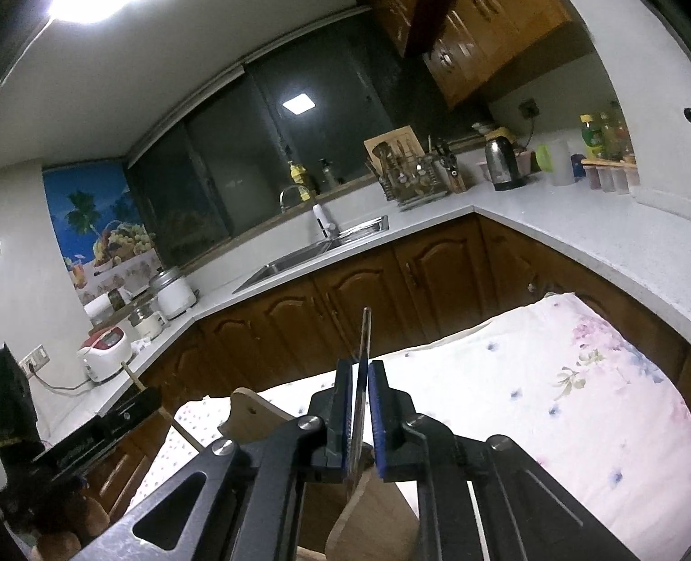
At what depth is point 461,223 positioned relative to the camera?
1.008 m

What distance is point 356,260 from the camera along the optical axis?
110.8cm

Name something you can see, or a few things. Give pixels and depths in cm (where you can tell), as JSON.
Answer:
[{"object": "thin metal utensil", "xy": [364, 338]}, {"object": "holder", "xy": [370, 519], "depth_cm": 10.9}]

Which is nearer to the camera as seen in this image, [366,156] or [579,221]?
[579,221]

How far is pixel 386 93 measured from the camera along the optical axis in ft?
4.745

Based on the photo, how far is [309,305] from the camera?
120.0cm

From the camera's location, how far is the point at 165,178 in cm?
177.3

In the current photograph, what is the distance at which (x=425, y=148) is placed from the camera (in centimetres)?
144.4

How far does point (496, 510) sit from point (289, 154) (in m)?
1.874

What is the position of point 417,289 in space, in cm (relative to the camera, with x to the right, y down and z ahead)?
(29.5, 3.6, 112.2)

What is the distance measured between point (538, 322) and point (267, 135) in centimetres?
184.6

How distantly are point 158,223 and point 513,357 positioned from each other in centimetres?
243.6

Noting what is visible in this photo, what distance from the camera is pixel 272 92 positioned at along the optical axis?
1.527 m

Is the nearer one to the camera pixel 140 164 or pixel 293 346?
pixel 293 346

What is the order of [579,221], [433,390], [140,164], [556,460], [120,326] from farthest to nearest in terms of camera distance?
[140,164] → [120,326] → [579,221] → [433,390] → [556,460]

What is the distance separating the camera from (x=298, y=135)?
5.275 feet

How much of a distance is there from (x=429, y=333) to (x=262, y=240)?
1.147 m

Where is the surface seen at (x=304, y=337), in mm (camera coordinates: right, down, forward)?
(-192, 260, 1260)
